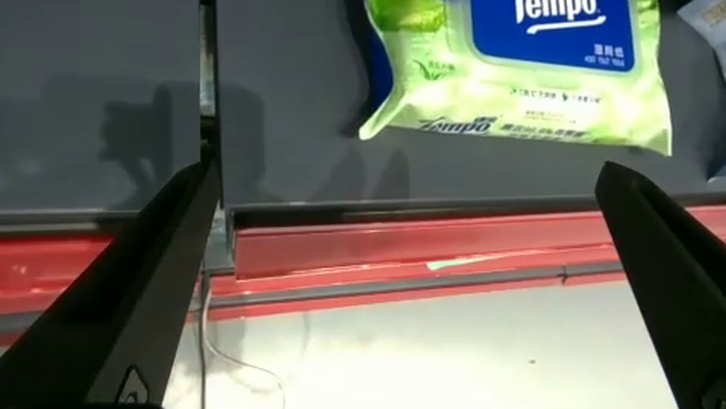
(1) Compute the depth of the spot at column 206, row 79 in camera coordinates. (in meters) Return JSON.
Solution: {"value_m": 0.239}
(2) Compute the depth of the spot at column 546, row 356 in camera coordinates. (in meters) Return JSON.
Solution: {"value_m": 1.312}
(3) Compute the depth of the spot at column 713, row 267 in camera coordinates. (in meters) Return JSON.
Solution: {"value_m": 0.091}
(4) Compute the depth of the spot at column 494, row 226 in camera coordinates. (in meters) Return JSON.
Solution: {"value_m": 0.275}
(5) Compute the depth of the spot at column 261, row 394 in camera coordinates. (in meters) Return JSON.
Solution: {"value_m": 1.084}
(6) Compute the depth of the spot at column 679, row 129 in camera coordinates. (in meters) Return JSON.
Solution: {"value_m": 0.336}
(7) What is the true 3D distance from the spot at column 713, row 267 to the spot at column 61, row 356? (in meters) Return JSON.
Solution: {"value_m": 0.110}
